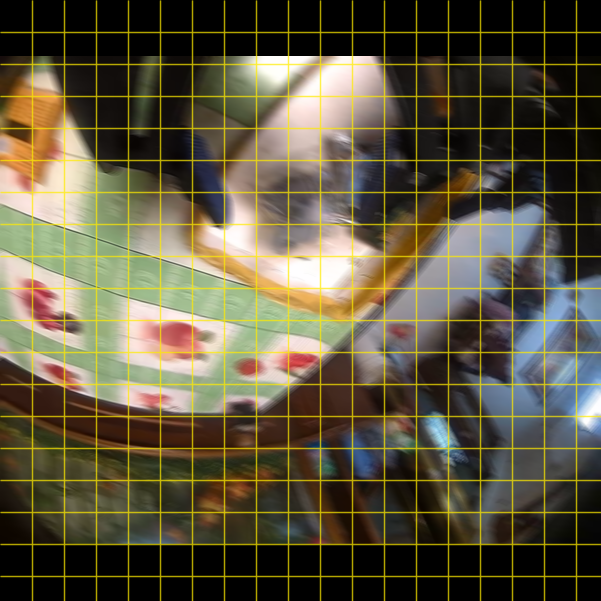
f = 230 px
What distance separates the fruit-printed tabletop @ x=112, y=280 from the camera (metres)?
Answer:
From the lens, the fruit-printed tabletop @ x=112, y=280 is about 0.18 meters away.
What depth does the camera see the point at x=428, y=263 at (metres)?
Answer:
Relative to the camera, the point at x=428, y=263 sits at a depth of 1.61 meters.
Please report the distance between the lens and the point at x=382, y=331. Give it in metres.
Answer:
The estimated depth of the point at x=382, y=331 from the camera is 2.04 meters.
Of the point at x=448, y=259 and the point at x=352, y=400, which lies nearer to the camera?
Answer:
Between the point at x=448, y=259 and the point at x=352, y=400, the one closer to the camera is the point at x=352, y=400.
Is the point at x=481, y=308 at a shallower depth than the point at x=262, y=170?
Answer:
No
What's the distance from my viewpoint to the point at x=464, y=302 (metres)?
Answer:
In camera coordinates, the point at x=464, y=302 has a depth of 2.41 meters.
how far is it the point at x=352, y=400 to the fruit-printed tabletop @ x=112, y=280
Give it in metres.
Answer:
The estimated distance from the fruit-printed tabletop @ x=112, y=280 to the point at x=352, y=400 is 1.53 meters.
